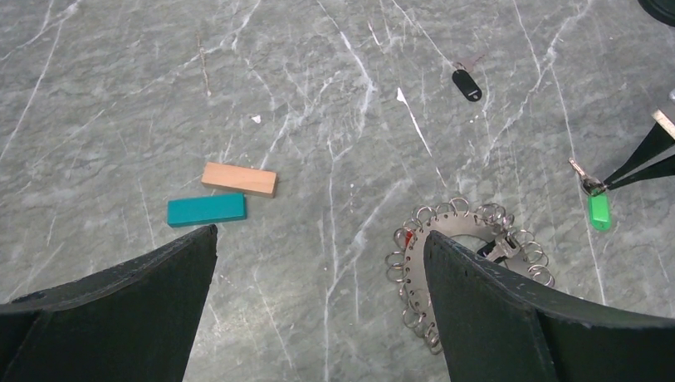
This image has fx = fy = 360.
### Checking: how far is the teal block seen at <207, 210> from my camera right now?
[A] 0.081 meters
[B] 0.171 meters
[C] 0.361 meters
[C]

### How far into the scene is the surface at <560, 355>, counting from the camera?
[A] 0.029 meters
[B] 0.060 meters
[B]

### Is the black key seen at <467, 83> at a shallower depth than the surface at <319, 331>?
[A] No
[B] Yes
[A]

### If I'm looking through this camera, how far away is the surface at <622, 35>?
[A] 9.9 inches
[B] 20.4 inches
[B]

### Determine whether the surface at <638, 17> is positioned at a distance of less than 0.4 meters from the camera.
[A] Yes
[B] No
[B]

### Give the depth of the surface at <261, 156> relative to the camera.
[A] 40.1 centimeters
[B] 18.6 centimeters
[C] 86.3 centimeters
[A]

